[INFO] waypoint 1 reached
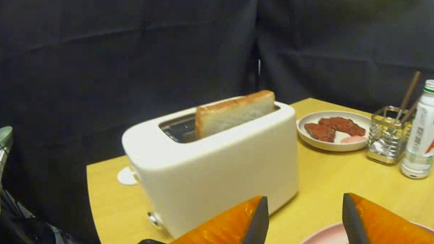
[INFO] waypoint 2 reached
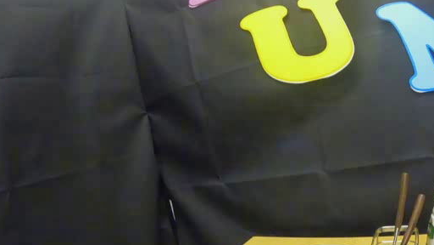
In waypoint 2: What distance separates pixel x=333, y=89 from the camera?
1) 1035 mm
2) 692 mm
2
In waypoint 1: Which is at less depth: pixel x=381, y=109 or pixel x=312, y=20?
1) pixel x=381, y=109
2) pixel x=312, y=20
1
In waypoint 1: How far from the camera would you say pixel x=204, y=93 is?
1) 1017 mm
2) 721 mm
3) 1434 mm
1
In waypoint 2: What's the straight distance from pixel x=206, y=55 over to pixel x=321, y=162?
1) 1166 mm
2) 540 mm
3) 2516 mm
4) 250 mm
2
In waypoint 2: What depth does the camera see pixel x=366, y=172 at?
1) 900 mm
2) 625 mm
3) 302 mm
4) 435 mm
2
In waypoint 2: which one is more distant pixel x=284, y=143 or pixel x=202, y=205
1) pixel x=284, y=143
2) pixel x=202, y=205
2
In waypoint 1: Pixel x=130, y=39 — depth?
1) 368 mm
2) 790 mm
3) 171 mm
2
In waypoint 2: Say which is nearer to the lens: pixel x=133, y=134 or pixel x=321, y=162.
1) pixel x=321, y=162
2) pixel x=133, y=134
1
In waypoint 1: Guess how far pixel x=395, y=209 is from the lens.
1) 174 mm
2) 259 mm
2
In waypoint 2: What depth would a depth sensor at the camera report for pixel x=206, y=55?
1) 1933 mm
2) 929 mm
2
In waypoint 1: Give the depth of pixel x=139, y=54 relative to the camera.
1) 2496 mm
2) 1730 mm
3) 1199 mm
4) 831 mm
4
